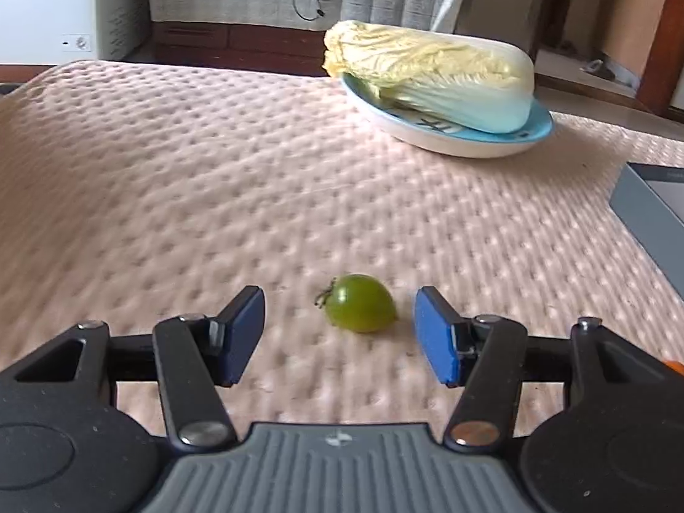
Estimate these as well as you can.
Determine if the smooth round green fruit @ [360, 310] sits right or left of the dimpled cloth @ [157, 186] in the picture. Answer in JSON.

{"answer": "right"}

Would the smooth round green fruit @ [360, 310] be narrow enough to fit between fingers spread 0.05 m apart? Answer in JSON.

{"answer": true}

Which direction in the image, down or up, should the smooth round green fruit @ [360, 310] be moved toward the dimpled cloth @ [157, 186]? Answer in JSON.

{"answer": "up"}

